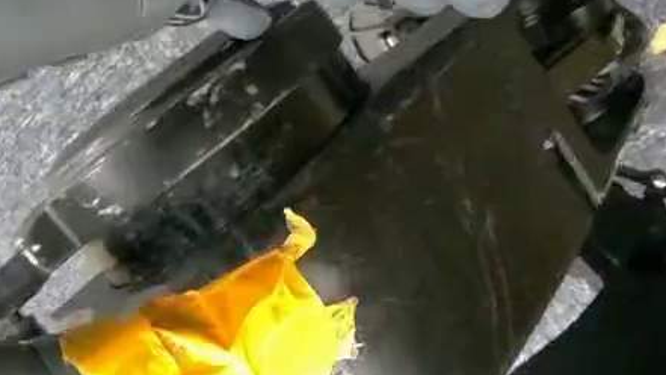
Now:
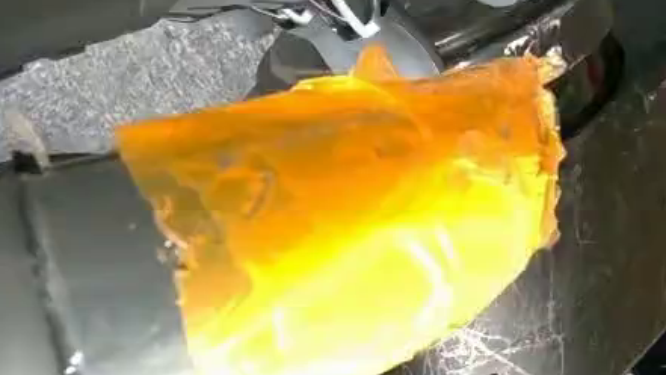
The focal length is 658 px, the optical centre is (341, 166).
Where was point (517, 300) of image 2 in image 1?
hidden
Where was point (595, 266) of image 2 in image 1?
[377, 296]
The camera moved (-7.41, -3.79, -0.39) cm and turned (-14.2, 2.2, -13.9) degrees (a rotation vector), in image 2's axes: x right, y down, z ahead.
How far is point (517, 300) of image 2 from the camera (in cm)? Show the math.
Same point in image 1: hidden, so can't triangulate
Depth: about 18.1 cm
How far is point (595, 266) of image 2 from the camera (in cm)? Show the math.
Same point in image 1: (377, 296)
Lens distortion: small
Corrected for the turn = (377, 296) rotated by (14.2, -2.2, 13.9) degrees = (339, 134)
Shift in x = 339 - 595 = -256 px
Pixels from centre = 339 - 341 = -2 px
Depth = (focal length * move right - pixels from centre * move ahead) / shift = (658 * (-7.41) - (-2) * (-0.39)) / (-256) = (-4875.78 - 0.78) / (-256) = -4876.56 / (-256) = 19.0 cm
